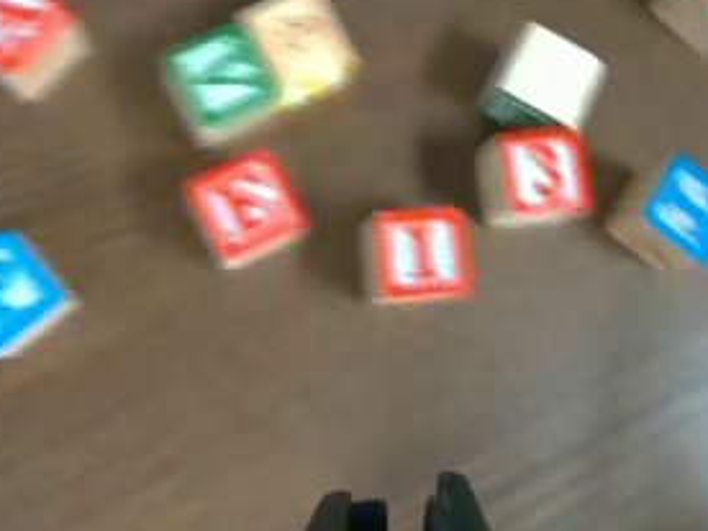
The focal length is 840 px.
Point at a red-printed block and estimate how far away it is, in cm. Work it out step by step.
Location: (250, 214)
Endpoints: (200, 232), (291, 186)
Span in the image = √((291 - 200)² + (232 - 186)²) = 102 px
True span ≈ 3.5 cm
Distance = focal length × true span / span in the image = 840 × 3.5 / 102 = 28.8 cm
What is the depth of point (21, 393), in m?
0.29
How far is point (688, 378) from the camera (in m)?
0.34
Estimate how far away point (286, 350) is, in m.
0.31
